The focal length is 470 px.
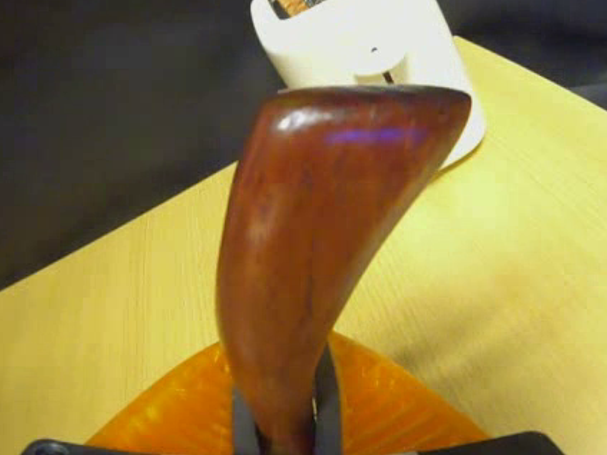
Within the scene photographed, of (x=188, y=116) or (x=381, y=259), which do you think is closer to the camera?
(x=381, y=259)

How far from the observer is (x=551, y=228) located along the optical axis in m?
0.28

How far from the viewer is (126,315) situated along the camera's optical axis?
0.44 m

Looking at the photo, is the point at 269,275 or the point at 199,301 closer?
the point at 269,275

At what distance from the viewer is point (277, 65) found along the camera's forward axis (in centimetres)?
30.3

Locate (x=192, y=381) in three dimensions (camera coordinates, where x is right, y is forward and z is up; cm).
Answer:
(-2.9, 11.6, -4.8)

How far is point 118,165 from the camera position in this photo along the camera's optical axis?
0.49 metres

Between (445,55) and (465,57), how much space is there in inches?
7.44

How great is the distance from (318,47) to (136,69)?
227 millimetres

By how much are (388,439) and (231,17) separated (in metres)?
0.44

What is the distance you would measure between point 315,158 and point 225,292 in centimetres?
3.4

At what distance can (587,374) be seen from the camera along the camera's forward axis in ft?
0.67

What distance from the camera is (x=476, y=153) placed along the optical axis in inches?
14.02

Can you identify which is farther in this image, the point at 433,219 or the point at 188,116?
the point at 188,116

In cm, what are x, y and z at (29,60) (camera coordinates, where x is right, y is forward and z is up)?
(-25.9, 34.8, 16.7)

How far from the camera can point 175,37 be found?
40.1 cm

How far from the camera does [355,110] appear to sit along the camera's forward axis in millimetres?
66

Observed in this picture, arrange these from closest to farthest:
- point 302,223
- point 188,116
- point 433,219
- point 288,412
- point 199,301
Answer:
point 302,223 → point 288,412 → point 433,219 → point 199,301 → point 188,116

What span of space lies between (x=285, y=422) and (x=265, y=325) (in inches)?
1.50

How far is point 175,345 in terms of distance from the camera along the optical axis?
1.238 ft

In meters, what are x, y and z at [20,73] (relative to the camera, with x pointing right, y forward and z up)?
(-0.270, 0.354, 0.155)

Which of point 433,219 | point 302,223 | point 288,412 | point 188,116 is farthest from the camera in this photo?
point 188,116

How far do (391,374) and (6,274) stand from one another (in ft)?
2.05
